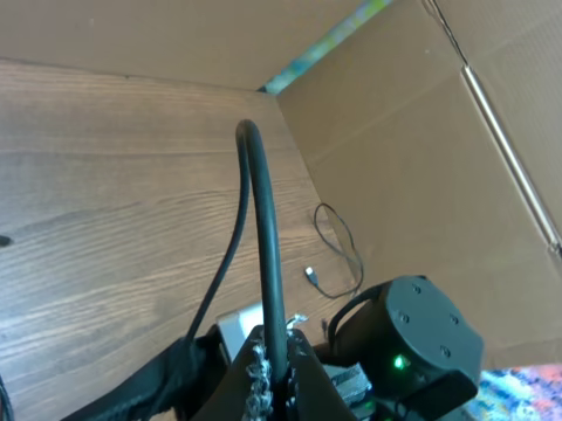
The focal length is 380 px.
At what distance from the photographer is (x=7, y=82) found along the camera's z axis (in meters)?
0.562

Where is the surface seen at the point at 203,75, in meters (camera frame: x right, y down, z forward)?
(-0.170, -0.296, 0.832)

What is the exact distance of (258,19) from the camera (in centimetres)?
72.8

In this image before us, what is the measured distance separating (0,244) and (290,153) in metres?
0.680

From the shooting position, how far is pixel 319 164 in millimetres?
1009

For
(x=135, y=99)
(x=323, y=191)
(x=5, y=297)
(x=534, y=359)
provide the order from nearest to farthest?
(x=5, y=297), (x=135, y=99), (x=534, y=359), (x=323, y=191)

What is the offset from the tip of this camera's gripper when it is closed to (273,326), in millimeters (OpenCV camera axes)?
(-1, -8, -9)

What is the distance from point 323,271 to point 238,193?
0.928ft

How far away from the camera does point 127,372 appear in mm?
523

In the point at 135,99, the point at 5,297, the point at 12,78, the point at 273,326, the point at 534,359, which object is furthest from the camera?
the point at 534,359

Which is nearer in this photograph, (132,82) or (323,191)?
(132,82)

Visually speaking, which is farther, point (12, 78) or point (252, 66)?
point (252, 66)

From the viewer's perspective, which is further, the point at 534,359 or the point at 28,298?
the point at 534,359

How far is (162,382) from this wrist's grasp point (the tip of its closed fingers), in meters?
0.135

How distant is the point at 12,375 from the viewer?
0.436 m

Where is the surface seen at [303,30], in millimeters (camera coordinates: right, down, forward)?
(50, -392, 828)

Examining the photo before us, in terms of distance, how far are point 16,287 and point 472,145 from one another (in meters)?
0.816

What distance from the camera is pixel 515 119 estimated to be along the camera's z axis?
0.721 m

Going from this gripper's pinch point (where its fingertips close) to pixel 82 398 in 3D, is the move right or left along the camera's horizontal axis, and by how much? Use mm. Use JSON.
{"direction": "left", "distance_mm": 249}

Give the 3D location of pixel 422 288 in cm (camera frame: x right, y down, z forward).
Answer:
(8.6, 4.8, 23.2)

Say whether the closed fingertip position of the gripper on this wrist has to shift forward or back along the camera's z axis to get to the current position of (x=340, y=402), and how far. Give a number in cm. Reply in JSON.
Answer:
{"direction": "back", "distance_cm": 3.6}

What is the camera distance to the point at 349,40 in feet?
2.974

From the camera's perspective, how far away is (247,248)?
2.518 ft

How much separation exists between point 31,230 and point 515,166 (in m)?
0.831

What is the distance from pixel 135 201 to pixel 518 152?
2.337 ft

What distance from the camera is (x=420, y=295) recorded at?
0.742 feet

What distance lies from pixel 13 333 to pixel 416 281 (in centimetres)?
47.1
